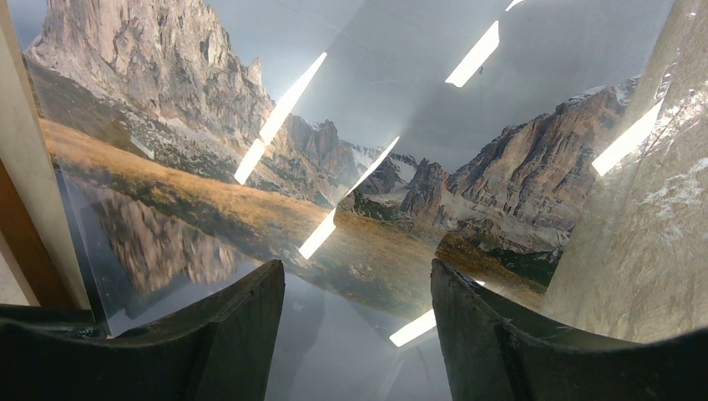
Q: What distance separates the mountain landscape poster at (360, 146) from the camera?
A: 14.7 centimetres
